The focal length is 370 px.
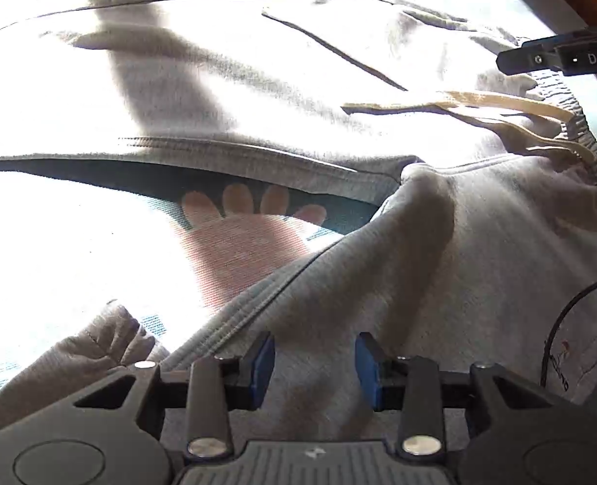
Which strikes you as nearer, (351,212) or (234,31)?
(351,212)

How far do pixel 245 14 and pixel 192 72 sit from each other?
0.094 meters

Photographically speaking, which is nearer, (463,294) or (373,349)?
(373,349)

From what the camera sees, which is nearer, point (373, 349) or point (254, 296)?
point (373, 349)

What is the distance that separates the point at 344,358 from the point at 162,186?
0.504ft

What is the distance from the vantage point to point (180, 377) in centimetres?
9.8

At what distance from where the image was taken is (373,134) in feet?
0.842

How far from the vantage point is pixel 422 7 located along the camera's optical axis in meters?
0.331

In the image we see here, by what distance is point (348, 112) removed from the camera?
0.262 meters

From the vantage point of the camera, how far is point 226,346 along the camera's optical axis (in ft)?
0.605

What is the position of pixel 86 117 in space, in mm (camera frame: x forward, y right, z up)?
(224, -157, 93)

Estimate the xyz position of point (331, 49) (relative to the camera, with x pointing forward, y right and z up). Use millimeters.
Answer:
(284, 27, 168)

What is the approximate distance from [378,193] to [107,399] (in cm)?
19.7

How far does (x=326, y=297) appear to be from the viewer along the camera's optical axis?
20.0cm

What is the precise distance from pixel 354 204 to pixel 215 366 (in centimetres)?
16.5

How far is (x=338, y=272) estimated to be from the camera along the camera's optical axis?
202 millimetres

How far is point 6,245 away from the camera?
185 mm

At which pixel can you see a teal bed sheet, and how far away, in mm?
[50, 228], 196 mm
